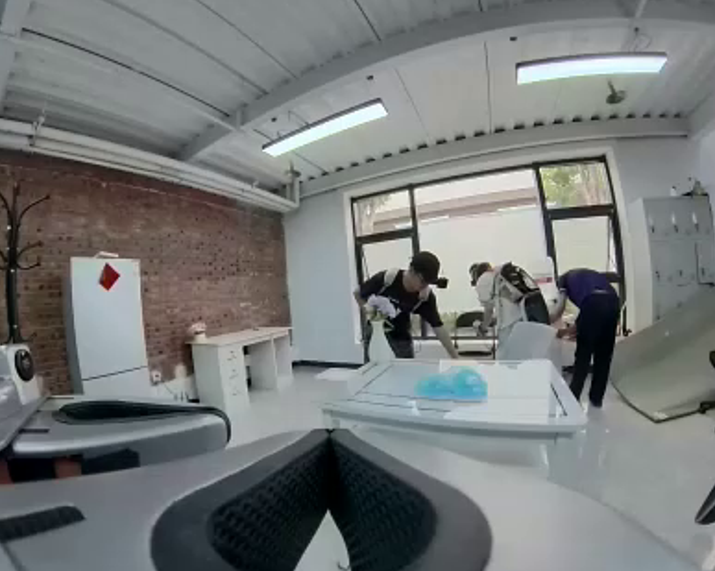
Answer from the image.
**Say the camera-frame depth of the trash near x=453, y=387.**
84.3 cm.

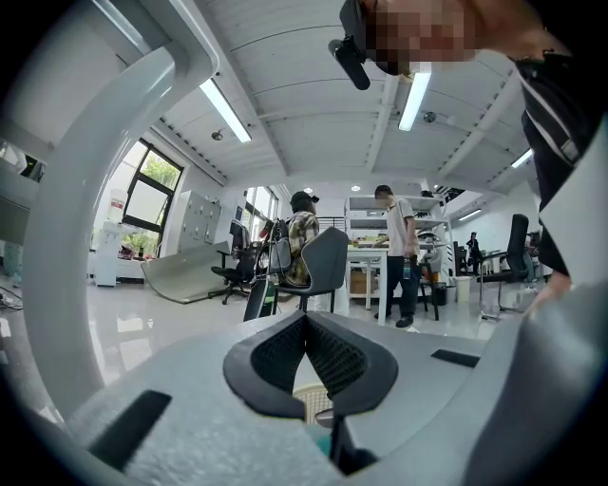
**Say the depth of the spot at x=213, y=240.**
299.1 cm.

